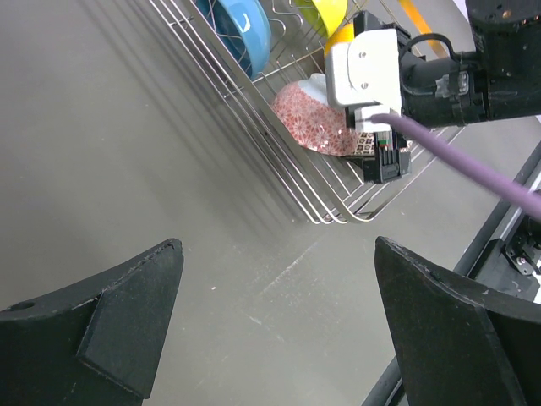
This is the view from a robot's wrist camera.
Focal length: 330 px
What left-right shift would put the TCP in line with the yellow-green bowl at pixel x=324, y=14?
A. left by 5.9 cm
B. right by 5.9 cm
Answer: B. right by 5.9 cm
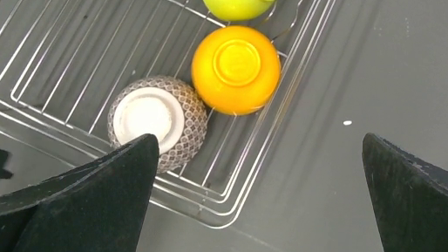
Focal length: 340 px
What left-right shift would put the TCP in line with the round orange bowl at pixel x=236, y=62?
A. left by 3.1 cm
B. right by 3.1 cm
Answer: A. left by 3.1 cm
